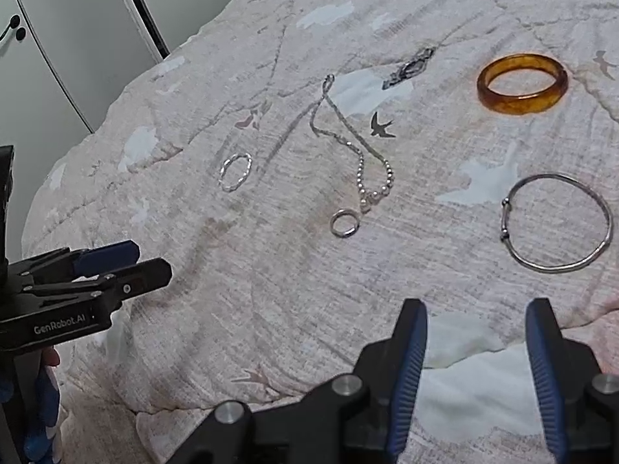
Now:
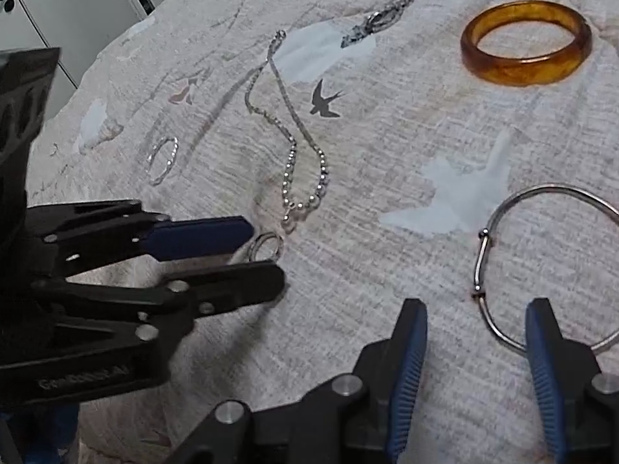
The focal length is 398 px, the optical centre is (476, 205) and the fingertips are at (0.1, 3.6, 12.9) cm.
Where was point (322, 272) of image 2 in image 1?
[398, 234]
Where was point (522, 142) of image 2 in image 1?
[525, 149]
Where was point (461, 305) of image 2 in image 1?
[494, 244]
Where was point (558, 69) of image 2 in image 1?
[545, 102]
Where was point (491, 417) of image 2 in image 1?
[521, 302]
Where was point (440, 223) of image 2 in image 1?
[476, 198]
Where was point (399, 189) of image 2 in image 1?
[446, 180]
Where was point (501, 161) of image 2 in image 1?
[512, 160]
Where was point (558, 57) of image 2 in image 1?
[545, 94]
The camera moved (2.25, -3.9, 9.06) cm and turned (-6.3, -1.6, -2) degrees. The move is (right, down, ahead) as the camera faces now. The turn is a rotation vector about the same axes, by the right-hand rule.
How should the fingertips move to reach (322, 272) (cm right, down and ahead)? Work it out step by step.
Same point in image 1: (398, 234)
Lens distortion: too large to triangulate
Estimated depth ≈ 15.7 cm
Right of the camera ≈ -6.5 cm
Down from the camera ≈ 2.8 cm
Offset = (right, down, depth) − fingertips = (-6.5, 2.8, 15.7) − (0.1, 3.6, 12.9) = (-6.6, -0.8, 2.8) cm
Is that point where the fingertips would close? no
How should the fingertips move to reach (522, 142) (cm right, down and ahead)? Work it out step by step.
Same point in image 1: (525, 149)
Lens distortion: small
Without the rotation = (525, 149) rotated by (6.3, 1.6, 2) degrees = (540, 105)
Disparity in y = 105 − 142 = -37 px
Pixels from centre = 105 − 205 = -100 px
Depth = (focal length × move down − pixels from centre × move ahead) / disparity = (398 × (-3.9) − (-100) × 9.06) / (-37) = (-1552.2 − (-906)) / (-37) = -646.2 / (-37) = 17.5 cm
Right of the camera = (x − centre x) × depth / focal length = (522 − 476) × 17.5 / 398 = 2.0 cm
Down from the camera = (y − centre y) × depth / focal length = (142 − 205) × 17.5 / 398 = -2.8 cm
Offset = (right, down, depth) − fingertips = (2.0, -2.8, 17.5) − (0.1, 3.6, 12.9) = (1.9, -6.4, 4.6) cm
Is that point where the fingertips would close? no
